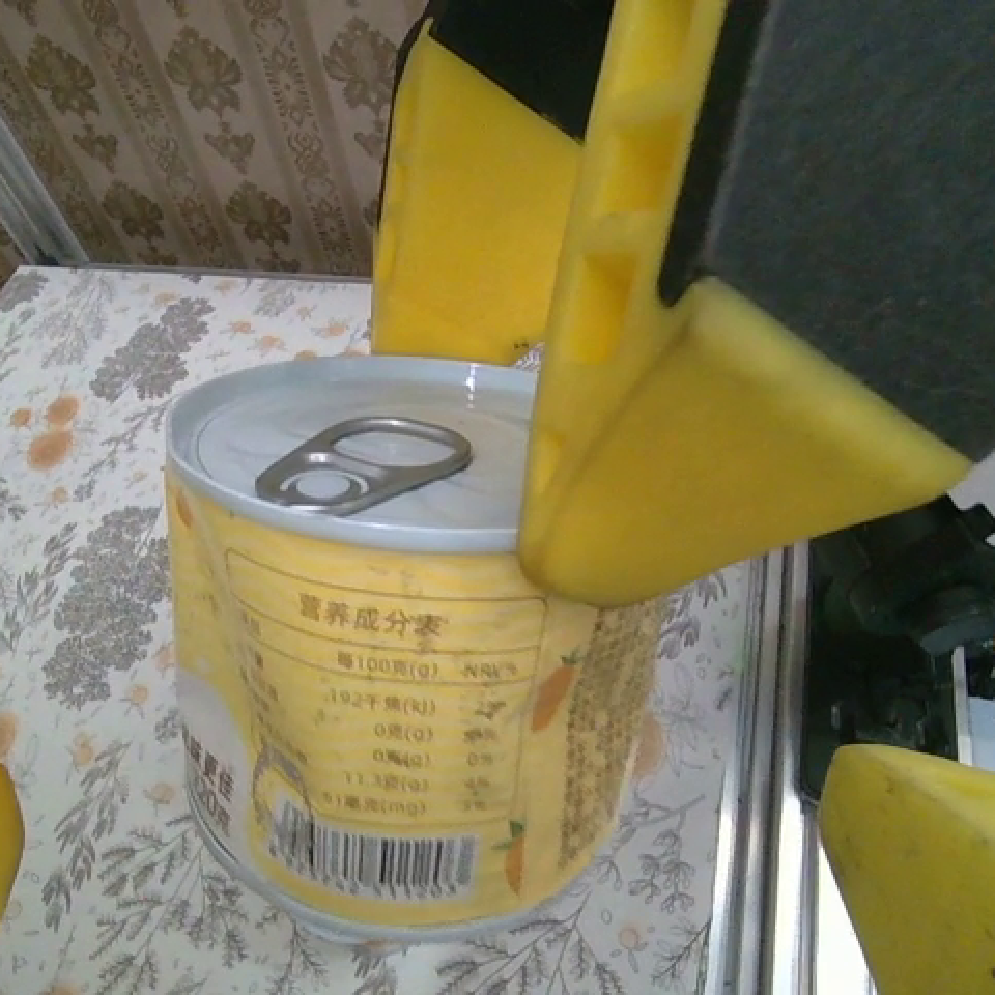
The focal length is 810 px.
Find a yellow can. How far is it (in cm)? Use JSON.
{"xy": [411, 724], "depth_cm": 9.5}
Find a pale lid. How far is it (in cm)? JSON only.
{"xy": [245, 419], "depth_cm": 12.3}
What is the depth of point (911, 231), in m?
0.063
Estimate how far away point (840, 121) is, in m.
0.059
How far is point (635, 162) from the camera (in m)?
0.072
